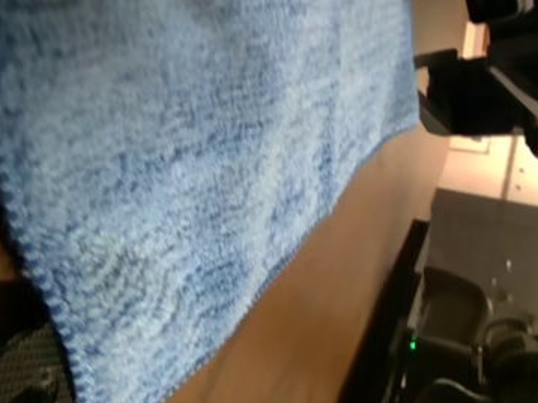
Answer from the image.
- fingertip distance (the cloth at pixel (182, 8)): 0.075m
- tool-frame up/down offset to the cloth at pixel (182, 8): up by 0.052m
